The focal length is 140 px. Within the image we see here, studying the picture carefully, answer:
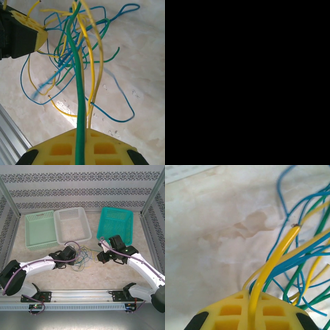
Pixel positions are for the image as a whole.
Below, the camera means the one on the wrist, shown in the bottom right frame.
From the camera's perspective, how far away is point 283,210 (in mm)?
161

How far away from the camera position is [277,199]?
0.531 feet

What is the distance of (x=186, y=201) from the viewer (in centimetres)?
15.2

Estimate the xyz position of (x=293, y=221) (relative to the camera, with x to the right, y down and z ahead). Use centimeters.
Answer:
(5.4, -3.1, 16.0)

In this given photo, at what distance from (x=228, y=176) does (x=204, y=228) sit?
0.068 metres

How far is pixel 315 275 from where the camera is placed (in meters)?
0.154

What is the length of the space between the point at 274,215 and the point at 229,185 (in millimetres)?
64

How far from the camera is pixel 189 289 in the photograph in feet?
0.461

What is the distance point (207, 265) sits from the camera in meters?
0.145

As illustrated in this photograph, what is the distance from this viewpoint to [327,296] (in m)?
0.152

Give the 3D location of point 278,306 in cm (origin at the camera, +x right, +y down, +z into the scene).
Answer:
(1.6, 3.1, 7.1)

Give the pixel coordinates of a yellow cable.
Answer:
(276,255)

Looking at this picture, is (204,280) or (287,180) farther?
(287,180)

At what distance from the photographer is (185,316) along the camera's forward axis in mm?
137

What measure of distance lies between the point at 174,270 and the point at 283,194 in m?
0.150

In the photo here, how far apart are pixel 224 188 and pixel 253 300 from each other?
0.447 feet
